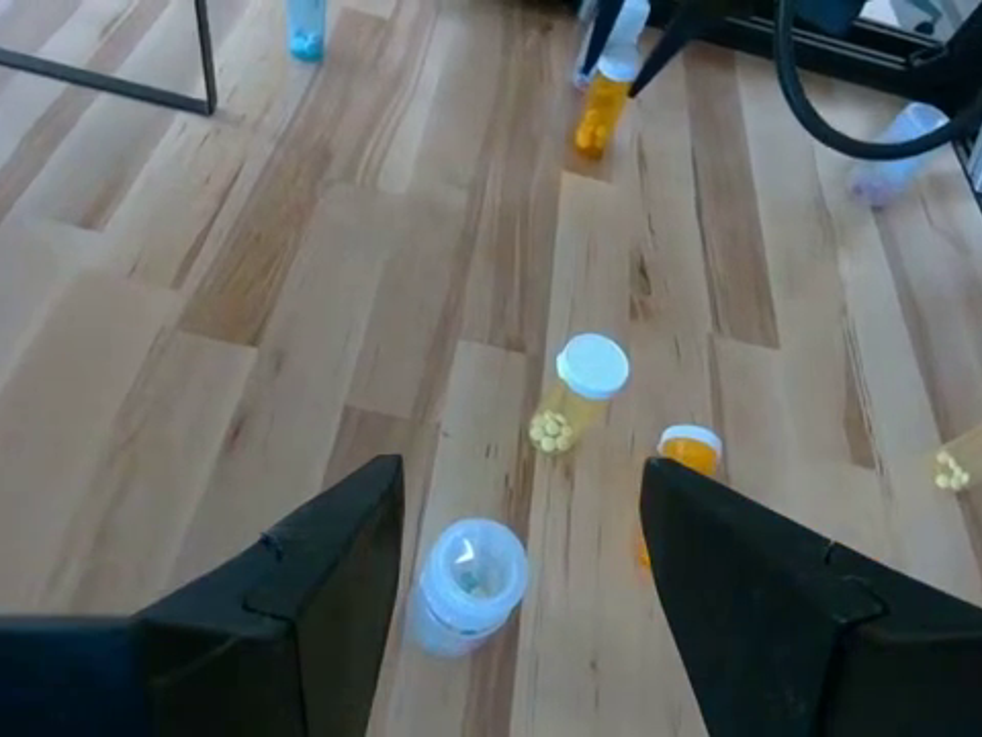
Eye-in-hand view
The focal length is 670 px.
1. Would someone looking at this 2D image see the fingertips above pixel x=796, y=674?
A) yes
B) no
A)
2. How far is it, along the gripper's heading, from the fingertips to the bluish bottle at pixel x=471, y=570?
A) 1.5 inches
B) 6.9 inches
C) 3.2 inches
C)
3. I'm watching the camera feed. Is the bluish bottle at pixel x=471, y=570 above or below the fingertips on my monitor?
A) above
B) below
B)
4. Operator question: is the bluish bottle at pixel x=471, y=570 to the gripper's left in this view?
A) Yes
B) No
A)
